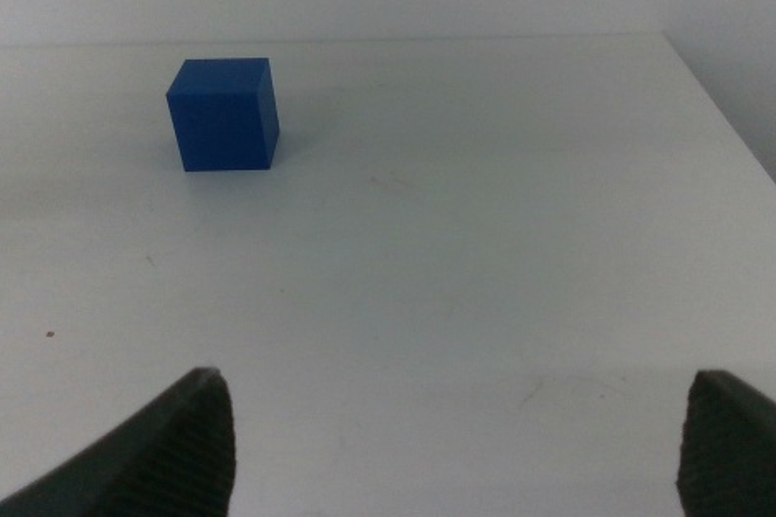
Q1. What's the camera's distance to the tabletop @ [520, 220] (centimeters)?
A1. The tabletop @ [520, 220] sits about 41.4cm away.

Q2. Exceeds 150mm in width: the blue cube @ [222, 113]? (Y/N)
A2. N

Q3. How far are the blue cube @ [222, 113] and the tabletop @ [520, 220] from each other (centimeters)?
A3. About 18.2cm apart.

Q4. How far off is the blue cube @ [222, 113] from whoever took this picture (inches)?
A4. About 17.0in.

